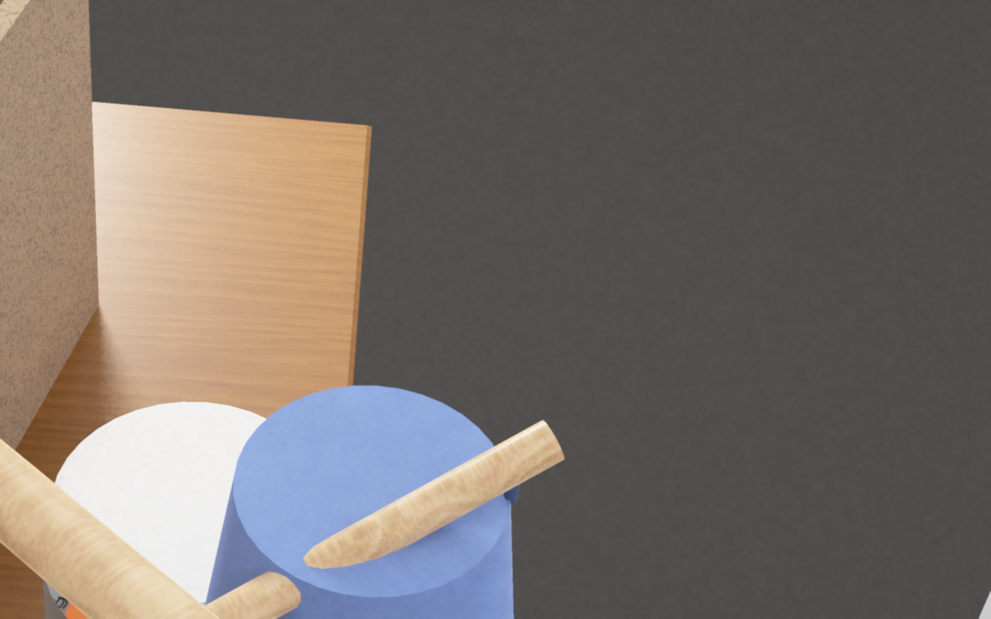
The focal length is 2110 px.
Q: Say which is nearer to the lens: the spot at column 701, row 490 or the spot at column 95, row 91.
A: spot at column 701, row 490
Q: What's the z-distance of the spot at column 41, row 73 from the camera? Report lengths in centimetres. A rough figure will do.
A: 66
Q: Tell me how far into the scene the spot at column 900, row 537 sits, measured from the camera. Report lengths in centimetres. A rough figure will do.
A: 177
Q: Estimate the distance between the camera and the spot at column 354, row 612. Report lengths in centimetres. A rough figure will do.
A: 41
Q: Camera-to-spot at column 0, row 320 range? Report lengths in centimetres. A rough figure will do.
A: 68
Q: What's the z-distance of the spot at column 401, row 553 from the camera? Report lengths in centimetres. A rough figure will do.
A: 42
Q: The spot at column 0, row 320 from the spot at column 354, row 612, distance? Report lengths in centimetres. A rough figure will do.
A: 31
